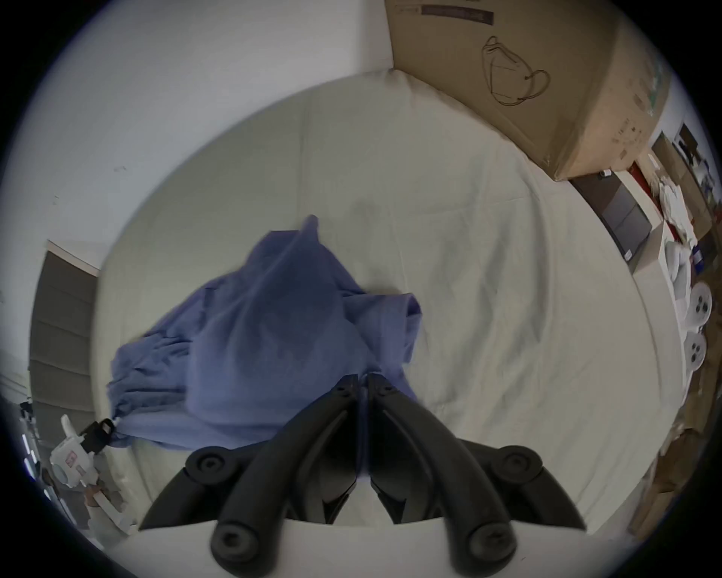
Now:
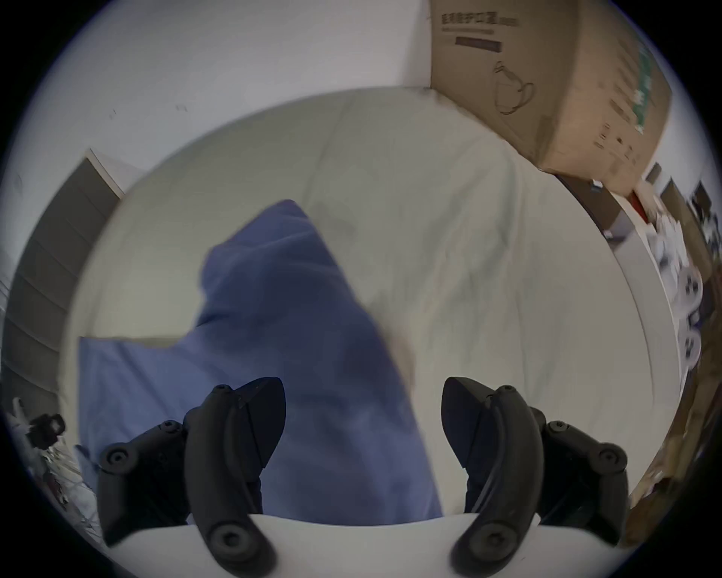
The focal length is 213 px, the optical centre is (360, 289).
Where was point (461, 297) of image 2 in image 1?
[490, 427]
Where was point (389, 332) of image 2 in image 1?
hidden
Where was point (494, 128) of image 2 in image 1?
[489, 122]
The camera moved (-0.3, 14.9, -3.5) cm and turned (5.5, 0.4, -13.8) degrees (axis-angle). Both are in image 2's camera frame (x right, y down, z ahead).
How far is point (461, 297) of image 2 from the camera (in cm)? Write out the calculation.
In image 1: (490, 427)
Lens distortion: too large to triangulate
Estimated depth ≈ 16.1 cm
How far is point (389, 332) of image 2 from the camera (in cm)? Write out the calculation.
In image 1: hidden, so can't triangulate
Estimated depth ≈ 15.3 cm
